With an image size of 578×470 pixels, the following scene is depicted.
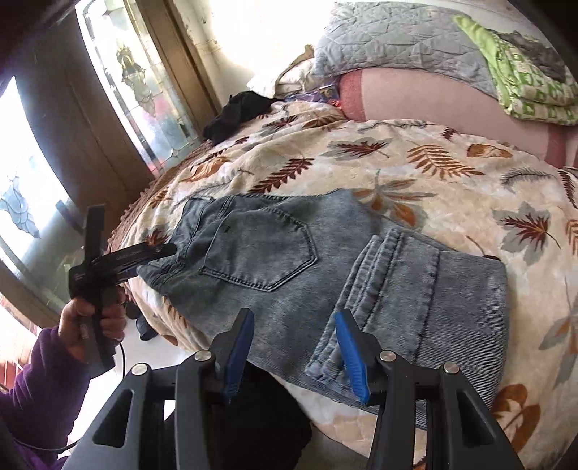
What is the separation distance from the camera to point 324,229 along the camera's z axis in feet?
0.86

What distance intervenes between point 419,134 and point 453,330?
1.592 feet

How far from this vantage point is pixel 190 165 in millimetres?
649

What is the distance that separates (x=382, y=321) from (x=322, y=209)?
16.3 centimetres

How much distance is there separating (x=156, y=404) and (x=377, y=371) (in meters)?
0.08

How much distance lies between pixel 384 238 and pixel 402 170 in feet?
0.66

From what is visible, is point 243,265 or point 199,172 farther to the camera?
point 199,172

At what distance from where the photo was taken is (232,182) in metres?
0.42

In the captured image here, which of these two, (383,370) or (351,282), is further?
(351,282)

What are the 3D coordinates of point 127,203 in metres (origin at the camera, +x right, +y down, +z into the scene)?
(-0.824, -0.261, 0.857)

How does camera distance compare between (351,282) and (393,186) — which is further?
(393,186)

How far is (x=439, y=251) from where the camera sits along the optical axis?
0.682 ft

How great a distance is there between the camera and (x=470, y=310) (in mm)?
155

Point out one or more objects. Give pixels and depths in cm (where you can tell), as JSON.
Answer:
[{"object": "leaf-patterned blanket", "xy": [415, 174], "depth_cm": 33.0}, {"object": "glass-panelled door", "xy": [145, 90]}, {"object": "leg hems", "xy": [365, 304], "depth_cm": 19.2}]

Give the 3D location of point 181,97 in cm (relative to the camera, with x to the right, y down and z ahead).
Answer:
(-62.2, -88.0, 88.8)

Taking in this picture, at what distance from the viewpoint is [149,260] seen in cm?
23.8

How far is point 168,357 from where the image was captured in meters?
0.70

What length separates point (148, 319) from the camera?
432 mm
